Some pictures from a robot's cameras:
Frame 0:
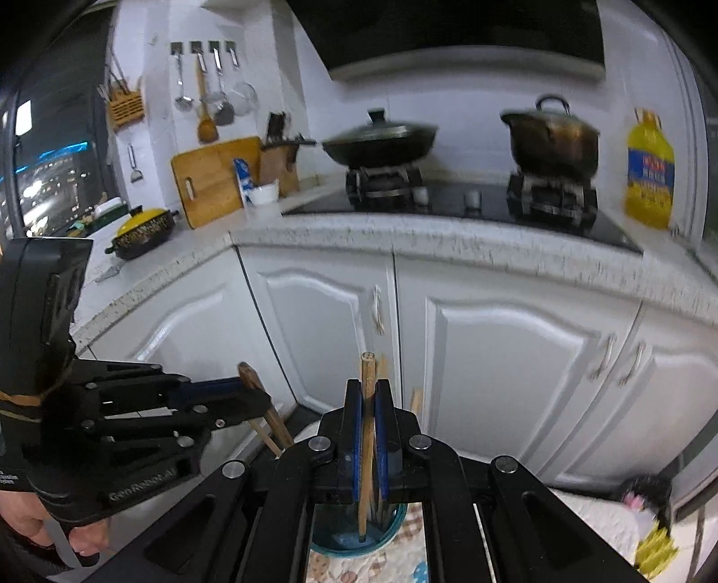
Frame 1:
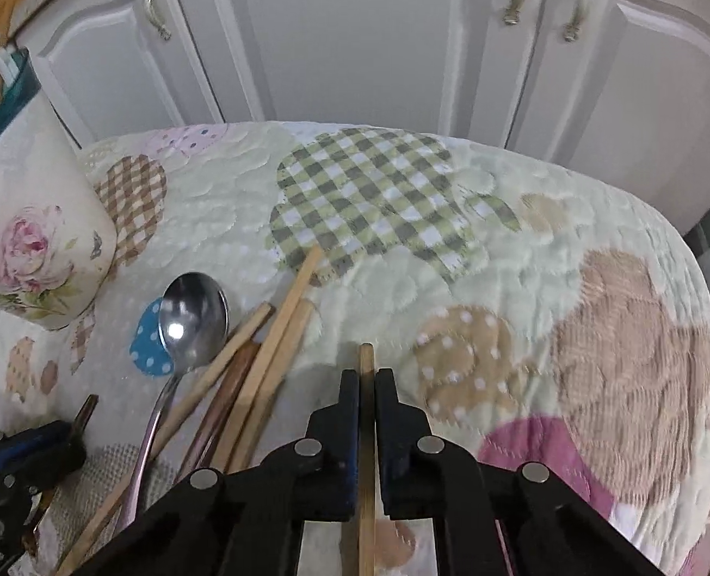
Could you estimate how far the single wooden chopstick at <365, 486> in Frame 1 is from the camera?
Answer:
10.7 cm
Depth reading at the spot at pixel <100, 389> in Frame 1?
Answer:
13.1 cm
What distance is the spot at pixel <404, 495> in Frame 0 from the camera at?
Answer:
6.5 cm
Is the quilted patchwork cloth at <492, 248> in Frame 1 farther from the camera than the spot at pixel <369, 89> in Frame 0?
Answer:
no
